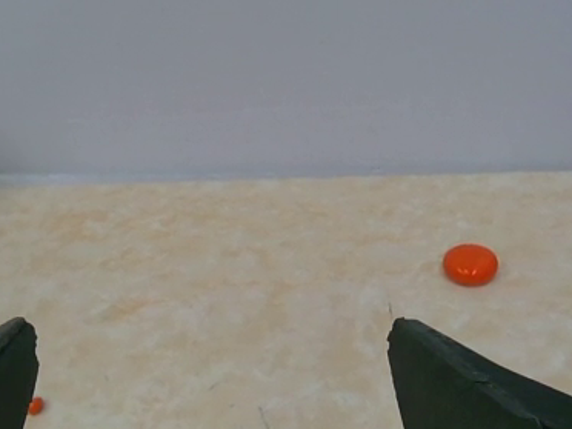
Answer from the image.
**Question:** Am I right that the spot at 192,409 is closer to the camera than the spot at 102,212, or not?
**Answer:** yes

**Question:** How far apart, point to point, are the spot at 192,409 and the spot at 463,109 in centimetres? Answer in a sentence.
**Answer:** A straight line from the spot at 192,409 to the spot at 463,109 would be 45.2 centimetres long.

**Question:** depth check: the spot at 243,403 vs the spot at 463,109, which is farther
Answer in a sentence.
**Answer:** Of the spot at 243,403 and the spot at 463,109, the camera is farther from the spot at 463,109.

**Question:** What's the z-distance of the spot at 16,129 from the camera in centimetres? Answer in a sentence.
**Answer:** From the lens, the spot at 16,129 is about 81.9 centimetres away.

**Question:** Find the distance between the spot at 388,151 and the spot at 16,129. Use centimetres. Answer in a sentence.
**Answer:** The estimated distance from the spot at 16,129 to the spot at 388,151 is 50.7 centimetres.

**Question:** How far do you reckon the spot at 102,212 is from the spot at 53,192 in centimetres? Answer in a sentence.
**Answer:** The real-world distance between the spot at 102,212 and the spot at 53,192 is approximately 11.3 centimetres.

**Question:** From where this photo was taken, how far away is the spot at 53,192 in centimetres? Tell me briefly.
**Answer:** The depth at the spot at 53,192 is 82.2 centimetres.

